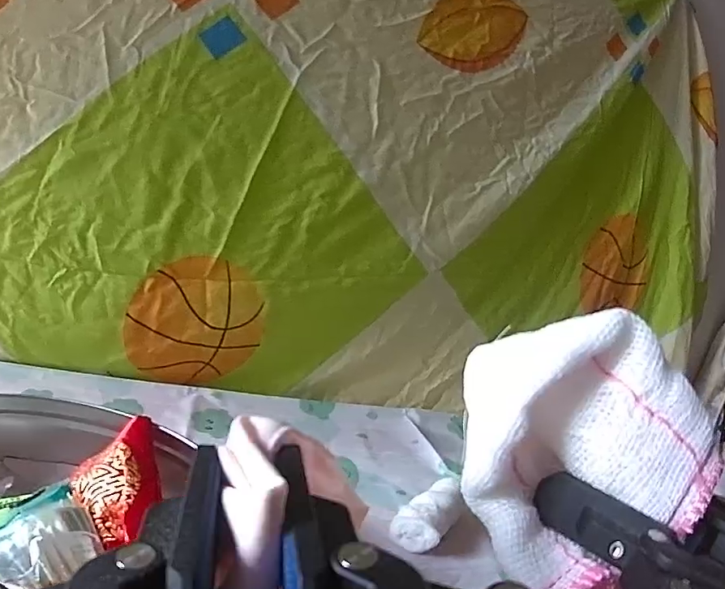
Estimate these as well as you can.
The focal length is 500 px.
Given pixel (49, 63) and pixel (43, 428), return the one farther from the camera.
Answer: pixel (49, 63)
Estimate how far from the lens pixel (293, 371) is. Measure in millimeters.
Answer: roughly 538 millimeters
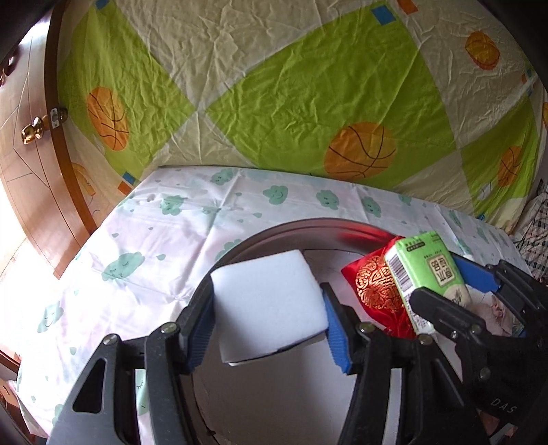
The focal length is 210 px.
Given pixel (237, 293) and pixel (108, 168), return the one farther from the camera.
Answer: pixel (108, 168)
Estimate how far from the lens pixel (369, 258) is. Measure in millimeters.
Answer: roughly 205 millimeters
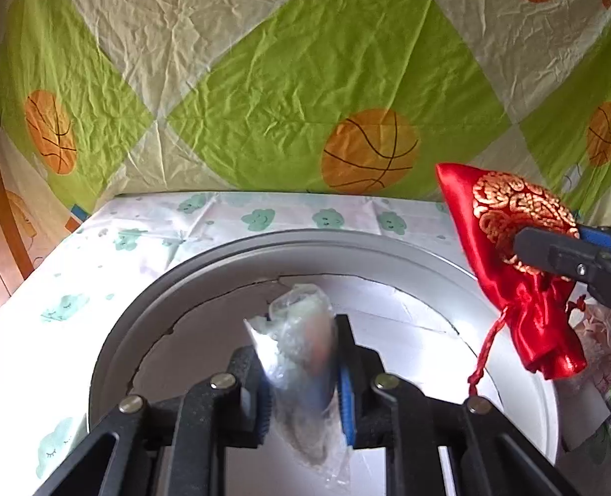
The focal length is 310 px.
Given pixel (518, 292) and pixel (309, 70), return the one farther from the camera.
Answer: pixel (309, 70)
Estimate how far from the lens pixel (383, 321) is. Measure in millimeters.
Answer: roughly 248 millimeters
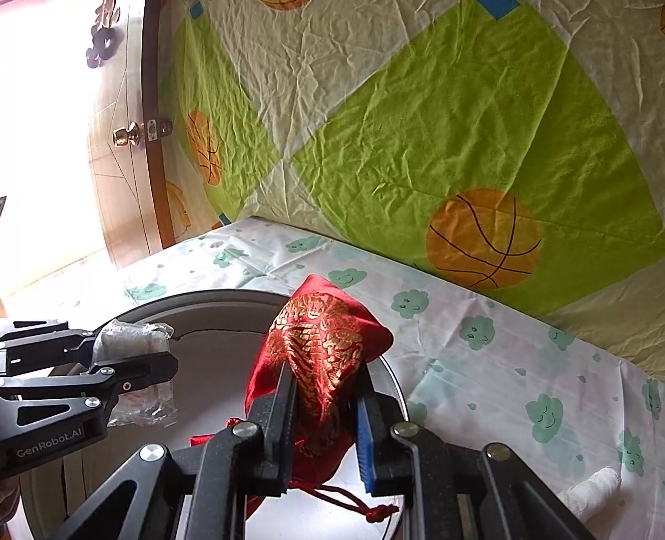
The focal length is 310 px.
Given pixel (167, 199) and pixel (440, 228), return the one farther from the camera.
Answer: pixel (167, 199)
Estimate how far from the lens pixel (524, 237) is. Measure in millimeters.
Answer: roughly 301 millimeters
